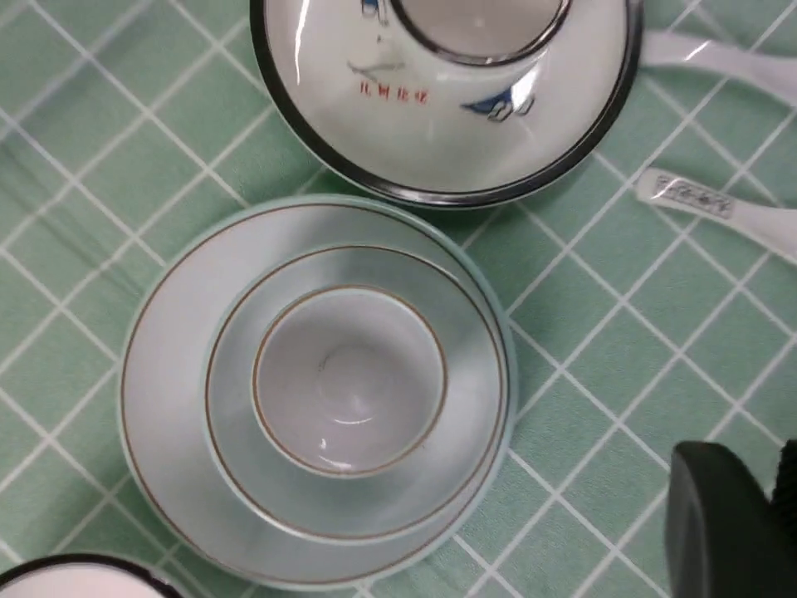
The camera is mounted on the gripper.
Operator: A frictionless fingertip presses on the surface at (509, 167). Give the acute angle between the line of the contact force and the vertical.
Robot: 32°
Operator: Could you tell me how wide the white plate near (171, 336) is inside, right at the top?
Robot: 16.3 cm
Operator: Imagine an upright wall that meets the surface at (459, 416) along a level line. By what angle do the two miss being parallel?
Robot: 41°
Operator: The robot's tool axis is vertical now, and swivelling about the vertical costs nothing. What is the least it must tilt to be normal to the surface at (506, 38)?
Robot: 31°
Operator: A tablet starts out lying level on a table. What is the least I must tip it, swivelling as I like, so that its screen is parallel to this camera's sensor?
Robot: 7°
